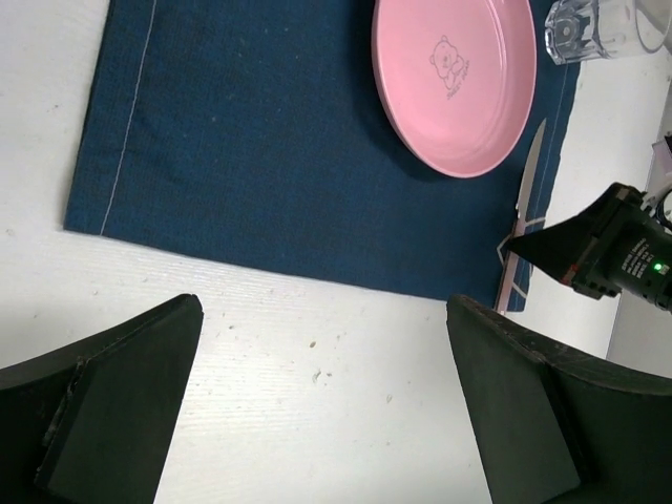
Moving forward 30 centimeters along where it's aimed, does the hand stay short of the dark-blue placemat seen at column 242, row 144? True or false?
false
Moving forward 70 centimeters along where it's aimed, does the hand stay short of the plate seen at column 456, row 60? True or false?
false
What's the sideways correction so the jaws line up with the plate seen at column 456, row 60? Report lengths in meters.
Looks like 0.111 meters right.
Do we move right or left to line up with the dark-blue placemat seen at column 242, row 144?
From what I can see, left.
